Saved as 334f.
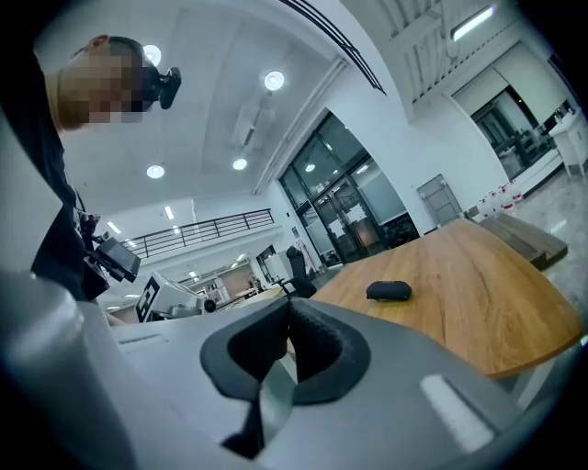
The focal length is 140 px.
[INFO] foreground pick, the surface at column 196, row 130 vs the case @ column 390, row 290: The case @ column 390, row 290
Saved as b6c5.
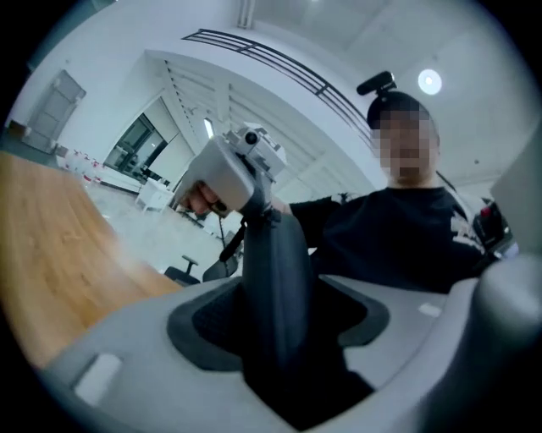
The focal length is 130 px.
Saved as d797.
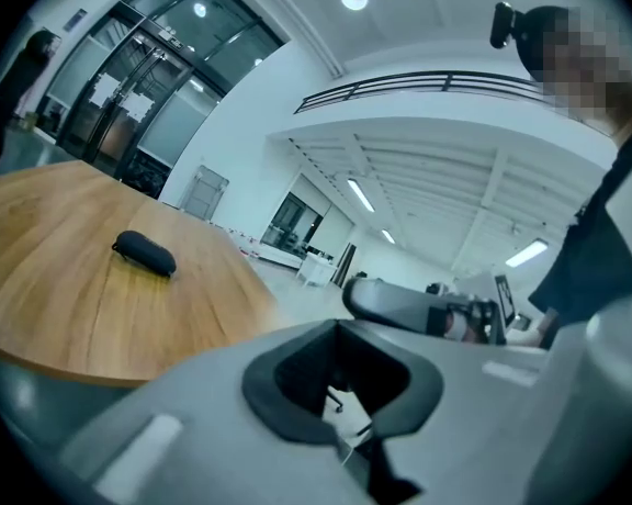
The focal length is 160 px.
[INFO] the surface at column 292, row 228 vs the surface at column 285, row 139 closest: The surface at column 285, row 139
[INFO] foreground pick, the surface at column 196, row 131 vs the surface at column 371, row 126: The surface at column 371, row 126
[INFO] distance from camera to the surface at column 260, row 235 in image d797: 3.62 m
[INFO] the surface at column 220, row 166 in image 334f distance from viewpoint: 4.19 m
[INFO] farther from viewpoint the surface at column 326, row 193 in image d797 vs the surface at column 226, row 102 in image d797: The surface at column 326, row 193 in image d797
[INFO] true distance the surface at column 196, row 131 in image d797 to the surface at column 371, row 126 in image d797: 2.75 m
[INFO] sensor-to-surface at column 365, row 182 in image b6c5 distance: 1.55 m
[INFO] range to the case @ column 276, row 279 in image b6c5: 0.09 m
